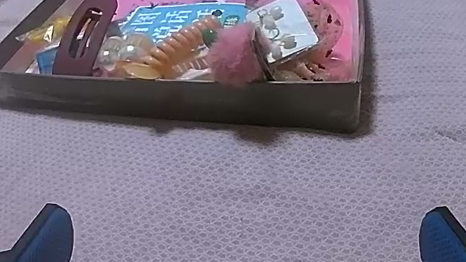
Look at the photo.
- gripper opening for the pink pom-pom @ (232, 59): 0.029 meters.
